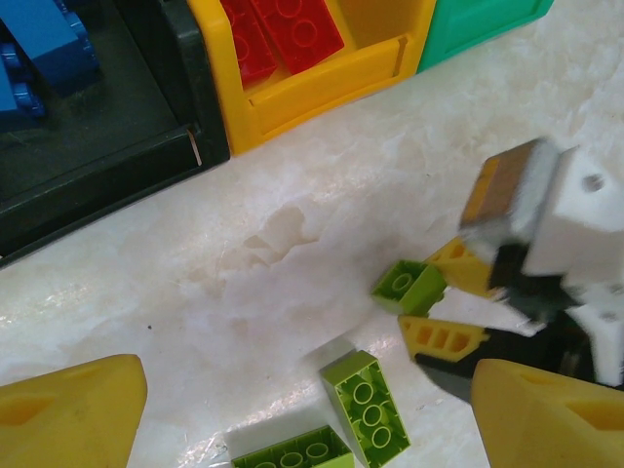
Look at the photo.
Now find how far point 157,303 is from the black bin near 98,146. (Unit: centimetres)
Approximately 8.5 cm
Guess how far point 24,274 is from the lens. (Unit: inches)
Approximately 7.2 in
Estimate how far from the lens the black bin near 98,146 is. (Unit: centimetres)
Approximately 19.0 cm
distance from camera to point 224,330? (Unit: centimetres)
Approximately 21.8 cm
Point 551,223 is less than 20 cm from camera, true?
Yep
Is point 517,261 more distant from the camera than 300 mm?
Nope
